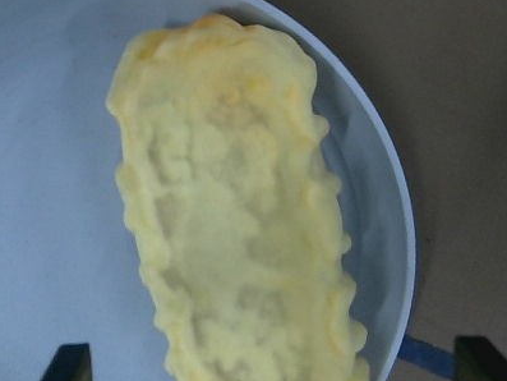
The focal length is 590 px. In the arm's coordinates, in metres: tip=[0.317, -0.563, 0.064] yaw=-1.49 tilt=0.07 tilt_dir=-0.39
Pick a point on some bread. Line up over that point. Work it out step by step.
Bread: at (235, 241)
Where the gripper would land: (262, 329)
Error right in the image ≈ -0.008 m
Error up in the image ≈ 0.027 m
Image right, in the arm's axes = (cos(yaw), sin(yaw)) = (cos(-1.49), sin(-1.49)) = (0.081, -0.997)
Image up, in the arm's axes = (-sin(yaw), cos(yaw)) = (0.997, 0.081)
Move = error right · image right + error up · image up = -0.008 · (0.081, -0.997) + 0.027 · (0.997, 0.081) = (0.026, 0.010) m
New position = tip + move = (0.317, -0.563) + (0.026, 0.010) = (0.343, -0.553) m
Length of the move = √(0.026² + 0.010²) = 0.028 m
Lined up before moving (within 0.02 m)? 0.028 ≥ 0.02, so no
